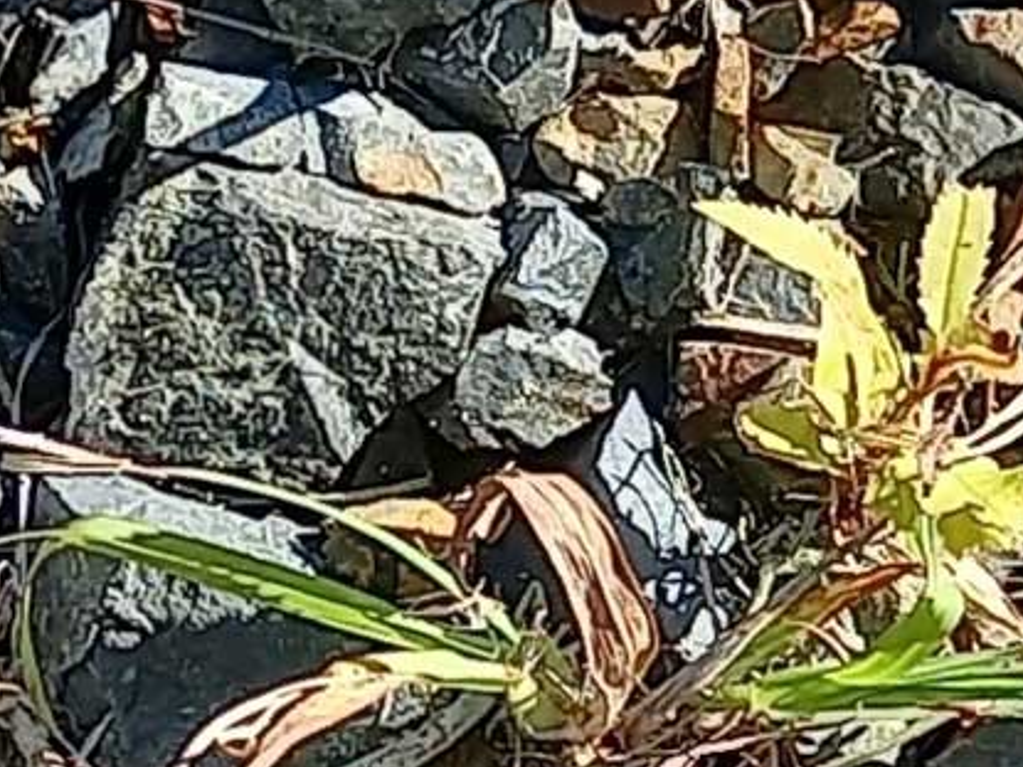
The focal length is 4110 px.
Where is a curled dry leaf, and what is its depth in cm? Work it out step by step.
Pixel: (580, 575)
Edge pixels: (521, 472), (637, 686)
Span in pixels = sqrt((637 - 521)^2 + (686 - 472)^2) = 243 px
Real span ≈ 3.3 cm
Distance = focal length * real span / span in pixels = 4110 * 3.3 / 243 = 55.8 cm
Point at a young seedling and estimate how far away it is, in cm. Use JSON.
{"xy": [930, 501], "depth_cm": 53.2}
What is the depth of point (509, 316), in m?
0.57
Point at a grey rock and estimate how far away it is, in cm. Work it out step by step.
Pixel: (269, 319)
Edge pixels: (70, 363), (501, 260)
Span in pixels = sqrt((501 - 70)^2 + (363 - 260)^2) = 443 px
Real span ≈ 6.2 cm
Distance = focal length * real span / span in pixels = 4110 * 6.2 / 443 = 57.5 cm
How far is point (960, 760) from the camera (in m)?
0.57
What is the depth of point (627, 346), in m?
0.58
